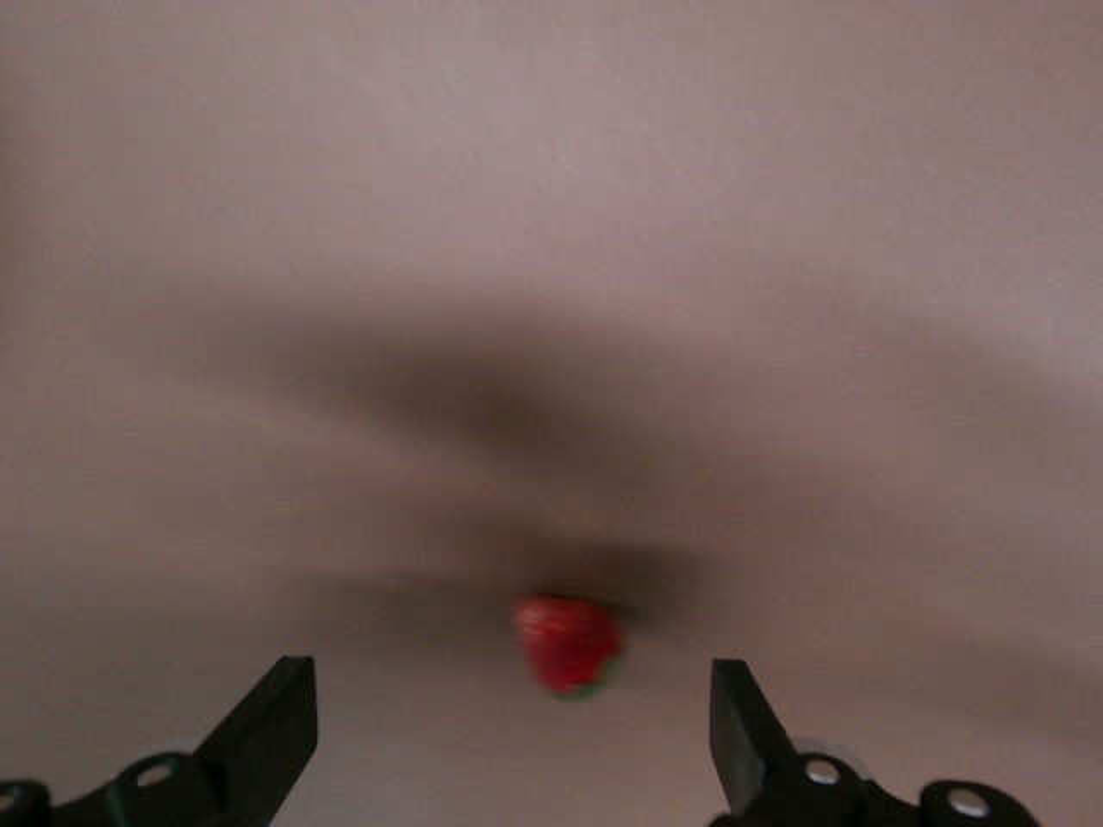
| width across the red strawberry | 3 centimetres |
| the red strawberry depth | 21 centimetres |
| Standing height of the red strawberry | 2 centimetres |
